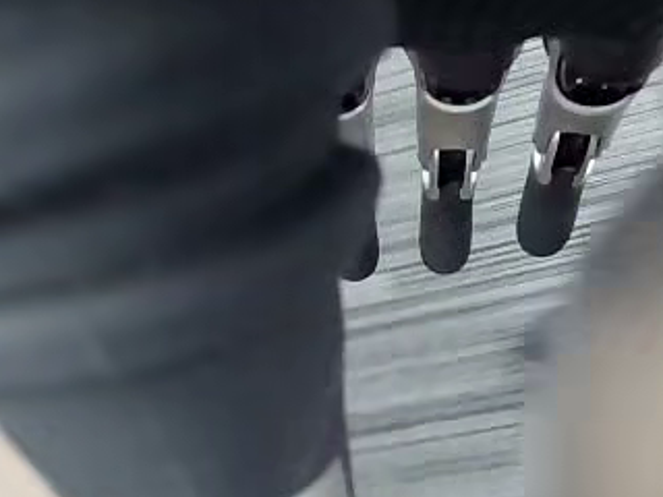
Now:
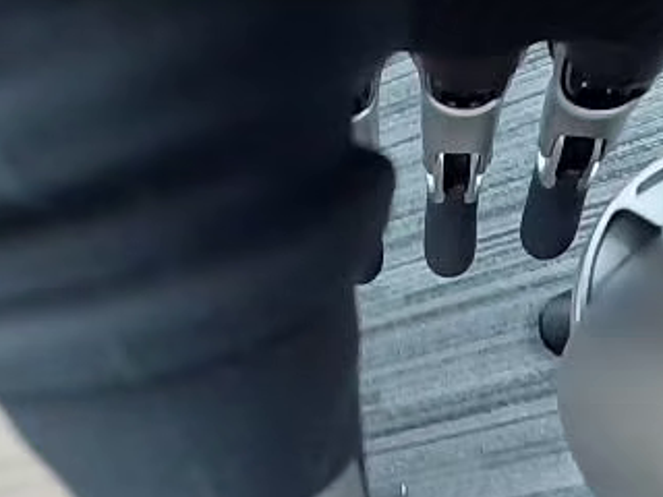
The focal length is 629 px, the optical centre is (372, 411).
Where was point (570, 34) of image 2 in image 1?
on the gripper
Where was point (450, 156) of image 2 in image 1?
on the gripper
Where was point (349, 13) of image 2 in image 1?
on the gripper
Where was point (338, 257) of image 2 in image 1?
on the gripper
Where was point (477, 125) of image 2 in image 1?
on the gripper
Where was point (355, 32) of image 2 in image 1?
on the gripper
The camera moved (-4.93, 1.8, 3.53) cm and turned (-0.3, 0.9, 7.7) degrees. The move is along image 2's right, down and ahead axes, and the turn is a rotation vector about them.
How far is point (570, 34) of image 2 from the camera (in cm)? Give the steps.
In image 1: it moves with the camera, so can't triangulate
Depth ≈ 7.5 cm
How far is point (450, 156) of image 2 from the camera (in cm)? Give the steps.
In image 1: it moves with the camera, so can't triangulate
Depth ≈ 16.2 cm
